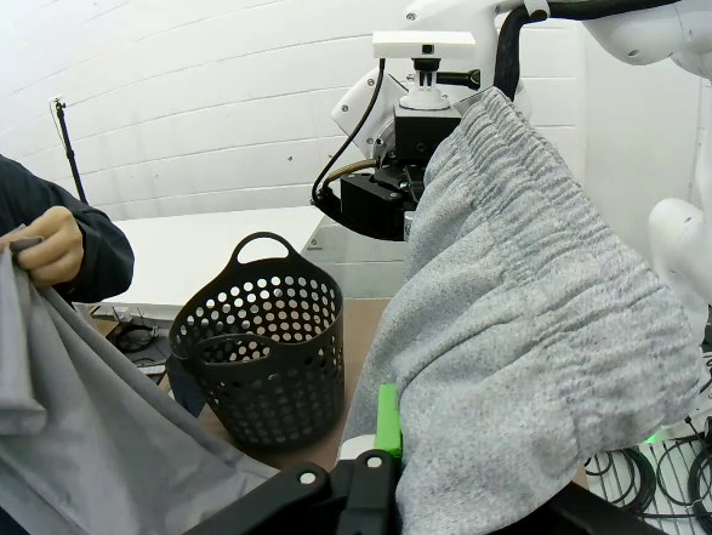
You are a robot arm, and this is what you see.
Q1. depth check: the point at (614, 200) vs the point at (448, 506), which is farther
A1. the point at (614, 200)

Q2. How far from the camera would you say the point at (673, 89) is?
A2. 1.30 meters

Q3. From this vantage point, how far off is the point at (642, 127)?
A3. 1.41 meters

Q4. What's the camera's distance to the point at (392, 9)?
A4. 1.43 meters

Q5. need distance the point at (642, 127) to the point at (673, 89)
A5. 0.23 meters

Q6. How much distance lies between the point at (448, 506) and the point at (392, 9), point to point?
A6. 1.69 meters

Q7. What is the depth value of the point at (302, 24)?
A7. 1.50 meters

